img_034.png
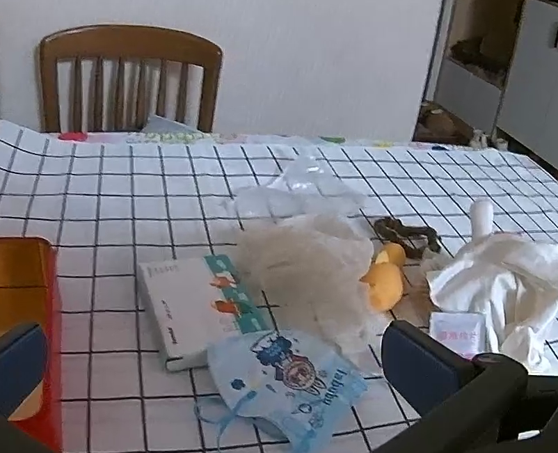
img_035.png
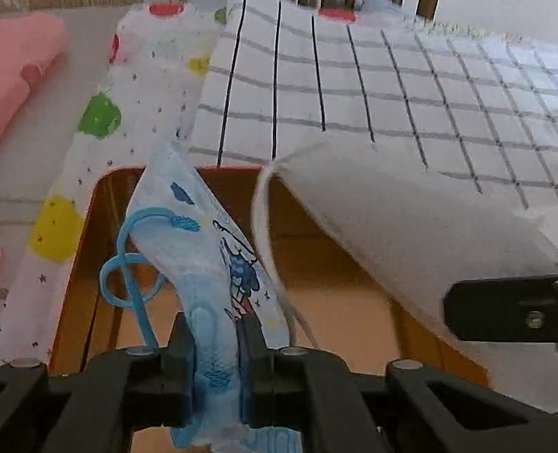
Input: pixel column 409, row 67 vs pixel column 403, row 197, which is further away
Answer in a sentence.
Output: Between pixel column 409, row 67 and pixel column 403, row 197, the more distant from the lens is pixel column 409, row 67.
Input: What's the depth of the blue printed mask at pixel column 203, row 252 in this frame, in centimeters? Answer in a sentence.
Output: The distance from the camera to the blue printed mask at pixel column 203, row 252 comes out to 14.7 centimeters.
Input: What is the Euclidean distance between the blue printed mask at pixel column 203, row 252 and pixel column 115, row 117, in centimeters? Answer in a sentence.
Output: A straight line from the blue printed mask at pixel column 203, row 252 to pixel column 115, row 117 would be 28.4 centimeters long.
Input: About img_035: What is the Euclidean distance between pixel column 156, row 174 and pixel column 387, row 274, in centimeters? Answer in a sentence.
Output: distance from pixel column 156, row 174 to pixel column 387, row 274 is roughly 8.0 centimeters
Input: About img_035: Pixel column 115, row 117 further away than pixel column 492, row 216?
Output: yep
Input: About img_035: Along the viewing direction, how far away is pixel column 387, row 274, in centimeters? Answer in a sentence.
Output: The distance from the camera to pixel column 387, row 274 is 16.6 centimeters.
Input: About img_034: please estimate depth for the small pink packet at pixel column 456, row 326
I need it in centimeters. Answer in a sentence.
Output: The z-distance from the camera to the small pink packet at pixel column 456, row 326 is 42.5 centimeters.
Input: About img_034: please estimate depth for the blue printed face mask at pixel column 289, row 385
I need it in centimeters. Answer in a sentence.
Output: Along the camera's viewing axis, the blue printed face mask at pixel column 289, row 385 is 37.8 centimeters out.
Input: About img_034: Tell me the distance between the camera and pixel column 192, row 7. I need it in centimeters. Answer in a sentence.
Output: The scene depth at pixel column 192, row 7 is 125.8 centimeters.
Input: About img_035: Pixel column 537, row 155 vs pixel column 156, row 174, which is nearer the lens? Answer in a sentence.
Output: Out of pixel column 537, row 155 and pixel column 156, row 174, closest to the camera is pixel column 156, row 174.
